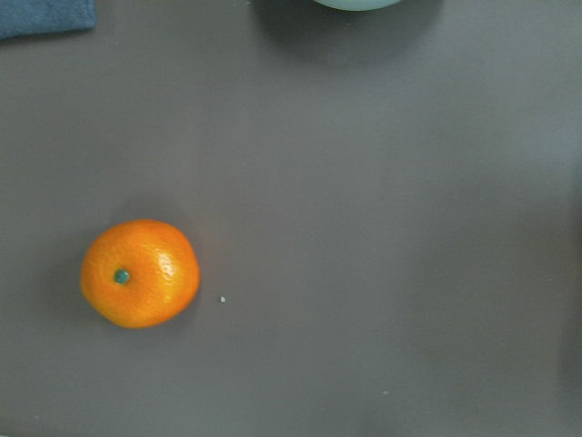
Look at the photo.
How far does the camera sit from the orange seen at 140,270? 263 mm.
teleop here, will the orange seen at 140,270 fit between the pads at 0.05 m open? No.
